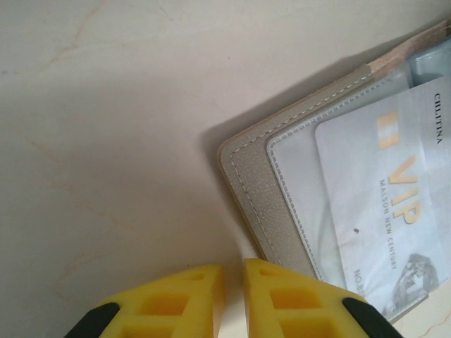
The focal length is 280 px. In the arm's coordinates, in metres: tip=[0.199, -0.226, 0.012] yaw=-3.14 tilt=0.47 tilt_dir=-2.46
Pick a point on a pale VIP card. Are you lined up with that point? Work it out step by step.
Pale VIP card: pixel (394, 204)
Where the gripper would land: (230, 271)
Offset right in the image ≈ 0.063 m
Offset up in the image ≈ 0.018 m
Image right, in the arm's axes = (cos(yaw), sin(yaw)) = (cos(-3.14), sin(-3.14)) = (-1.000, -0.002)
Image up, in the arm's axes = (-sin(yaw), cos(yaw)) = (0.002, -1.000)
Move = offset right × image right + offset up × image up = 0.063 × (-1.000, -0.002) + 0.018 × (0.002, -1.000) = (-0.063, -0.018) m
Target = tip + move = (0.199, -0.226) + (-0.063, -0.018) = (0.136, -0.244) m
Distance to move = √((-0.063)² + (-0.018)²) = 0.066 m
Lined up (within 0.02 m)? 0.066 ≥ 0.02, so no
